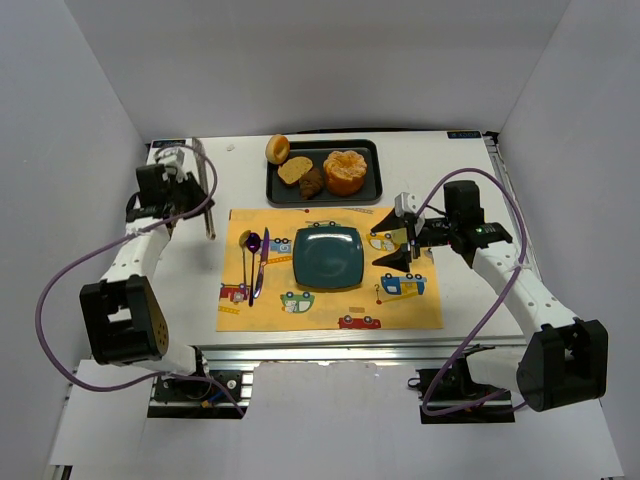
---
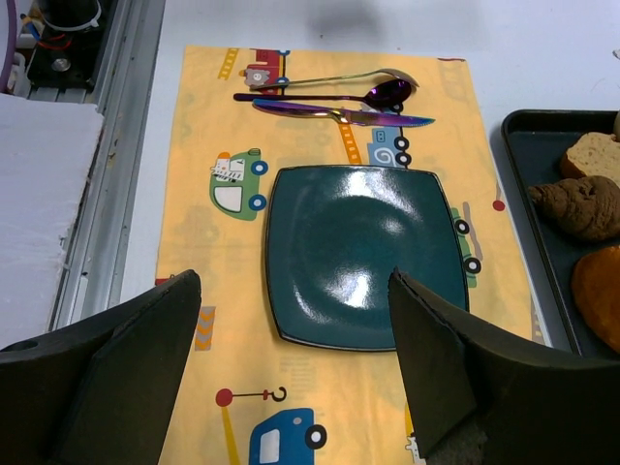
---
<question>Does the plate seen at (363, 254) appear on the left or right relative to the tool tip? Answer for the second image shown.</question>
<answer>Right.</answer>
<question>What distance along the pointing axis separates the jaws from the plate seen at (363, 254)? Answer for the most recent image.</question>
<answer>13.3 cm.</answer>
